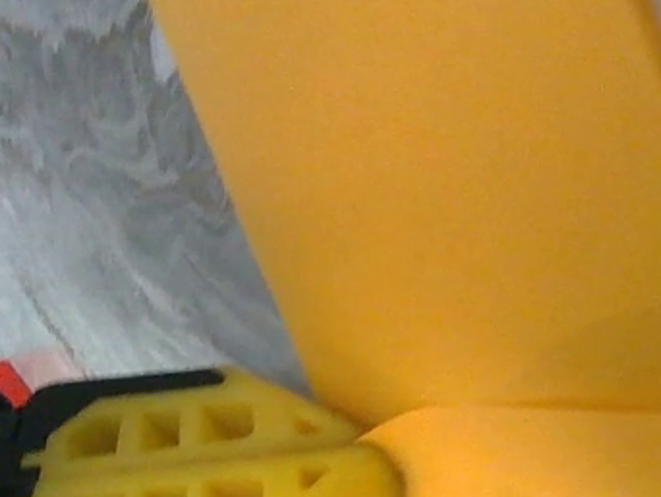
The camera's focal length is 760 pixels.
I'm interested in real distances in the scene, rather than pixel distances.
dist the spot at pixel 462,116 to the spot at pixel 594,364: 3.9 cm
the spot at pixel 594,364 depth (from camera): 10.0 cm
nearer the camera, the spot at pixel 97,163 or the spot at pixel 149,387: The spot at pixel 149,387
distance the spot at pixel 97,163 to the spot at pixel 455,397: 15.2 cm
the spot at pixel 256,271 camera distance: 17.2 cm
